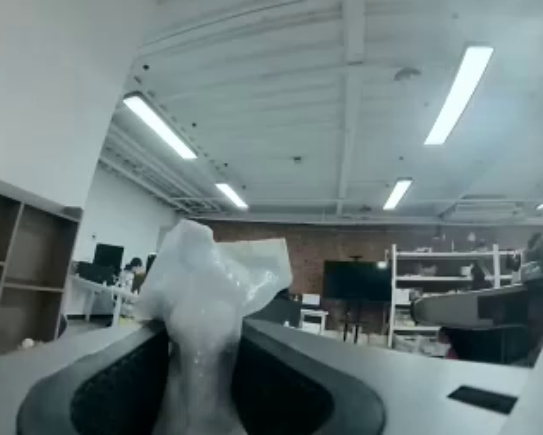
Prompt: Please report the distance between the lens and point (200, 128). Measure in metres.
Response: Roughly 3.05 m from the viewpoint.

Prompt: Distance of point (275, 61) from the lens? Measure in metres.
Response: Around 2.01 m.

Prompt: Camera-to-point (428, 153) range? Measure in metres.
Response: I'd say 3.38 m.

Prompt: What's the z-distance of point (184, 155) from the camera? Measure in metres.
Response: 2.85 m or so.

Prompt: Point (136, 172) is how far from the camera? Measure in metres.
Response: The depth is 4.30 m.

